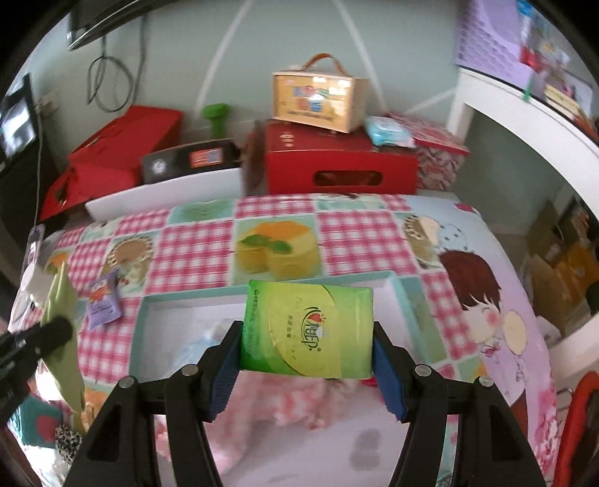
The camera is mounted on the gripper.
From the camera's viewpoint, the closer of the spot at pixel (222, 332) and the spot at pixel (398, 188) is the spot at pixel (222, 332).
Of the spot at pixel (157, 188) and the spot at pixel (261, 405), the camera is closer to the spot at pixel (261, 405).
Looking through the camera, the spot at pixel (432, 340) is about 22.3cm away.
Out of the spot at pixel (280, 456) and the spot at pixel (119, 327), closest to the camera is the spot at pixel (280, 456).
